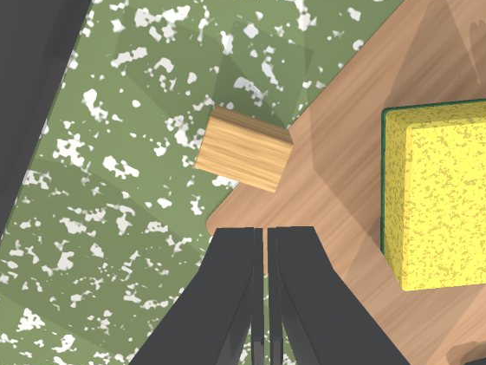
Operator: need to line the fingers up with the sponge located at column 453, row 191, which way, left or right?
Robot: Right!
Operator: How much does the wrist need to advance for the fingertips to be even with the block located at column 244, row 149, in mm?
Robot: About 79 millimeters, forward only.
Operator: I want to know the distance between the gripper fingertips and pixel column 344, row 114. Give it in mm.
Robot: Estimated at 117 millimeters.
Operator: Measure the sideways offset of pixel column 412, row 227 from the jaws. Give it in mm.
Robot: Roughly 69 millimeters right.
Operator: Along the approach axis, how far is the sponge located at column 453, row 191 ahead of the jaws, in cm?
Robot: Roughly 7.1 centimeters ahead of the tips.
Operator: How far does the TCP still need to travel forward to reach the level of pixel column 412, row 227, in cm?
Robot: About 7.1 centimeters.
